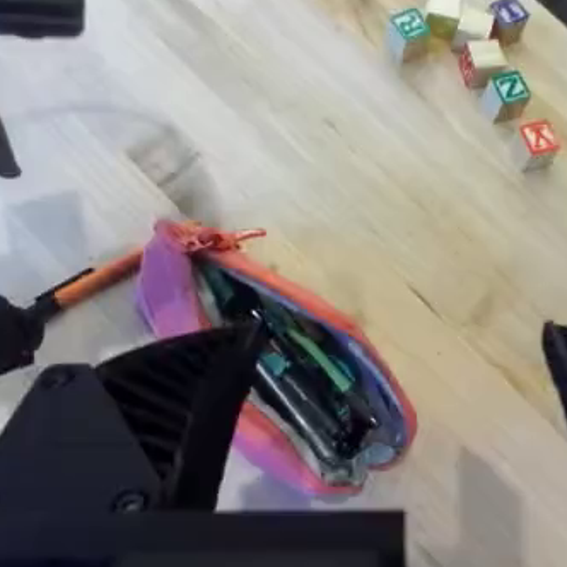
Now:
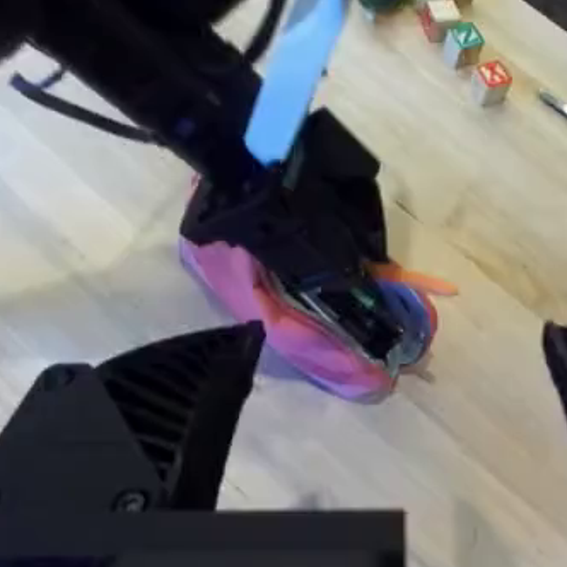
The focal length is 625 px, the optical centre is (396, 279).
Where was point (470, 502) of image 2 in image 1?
out of view
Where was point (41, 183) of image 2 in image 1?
[1, 253]
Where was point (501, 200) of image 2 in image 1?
[536, 292]
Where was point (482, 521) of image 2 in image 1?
out of view
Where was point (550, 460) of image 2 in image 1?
out of view
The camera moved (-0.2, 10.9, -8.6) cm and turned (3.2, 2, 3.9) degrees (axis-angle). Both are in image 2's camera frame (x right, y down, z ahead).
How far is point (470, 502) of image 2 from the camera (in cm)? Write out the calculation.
Same point in image 1: out of view, so can't triangulate
Estimated depth ~ 48.5 cm
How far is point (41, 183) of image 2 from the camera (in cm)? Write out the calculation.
Same point in image 1: (1, 253)
Lens distortion: small
With the camera's turn undone = (1, 253) rotated by (-3.2, -2, -3.9) degrees = (-30, 316)
Parallax in y = 316 - 183 = 133 px
Pixels from centre = 316 - 279 = 37 px
Depth = (focal length * move down - pixels from centre * move ahead) / parallax = (625 * 10.9 - 37 * (-8.6)) / 133 = (6812.5 - (-318.2)) / 133 = 7130.7 / 133 = 53.6 cm
